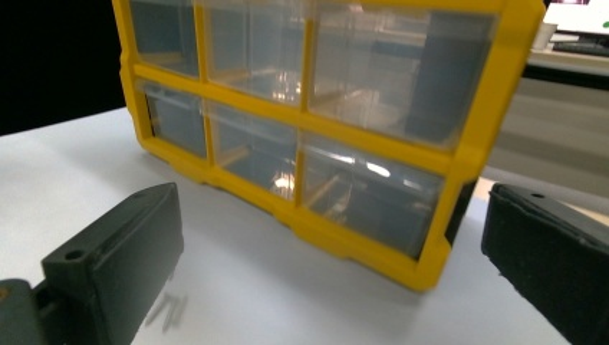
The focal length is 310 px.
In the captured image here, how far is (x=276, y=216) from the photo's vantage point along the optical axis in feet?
1.028

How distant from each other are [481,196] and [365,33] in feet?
0.906

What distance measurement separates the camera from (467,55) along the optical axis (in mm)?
174

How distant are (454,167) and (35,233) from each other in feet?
1.169

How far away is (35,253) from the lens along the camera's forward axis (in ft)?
0.867

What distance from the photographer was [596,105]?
1143 millimetres

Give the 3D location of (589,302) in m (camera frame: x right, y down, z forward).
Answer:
(0.057, 0.026, 0.062)

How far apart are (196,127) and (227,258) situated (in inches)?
6.21

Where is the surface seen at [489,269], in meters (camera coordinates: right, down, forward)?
(0.165, 0.087, 0.276)

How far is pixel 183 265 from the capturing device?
0.264 m

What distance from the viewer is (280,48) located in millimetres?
245

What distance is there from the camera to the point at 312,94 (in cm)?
24.4

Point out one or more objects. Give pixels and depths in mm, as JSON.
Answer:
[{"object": "screws", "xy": [173, 311], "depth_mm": 226}]

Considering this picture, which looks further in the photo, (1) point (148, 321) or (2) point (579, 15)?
(2) point (579, 15)

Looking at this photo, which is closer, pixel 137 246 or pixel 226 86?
pixel 137 246

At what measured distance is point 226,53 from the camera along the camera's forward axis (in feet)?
0.924

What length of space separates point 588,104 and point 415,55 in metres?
1.390

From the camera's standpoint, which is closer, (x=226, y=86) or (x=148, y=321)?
(x=148, y=321)
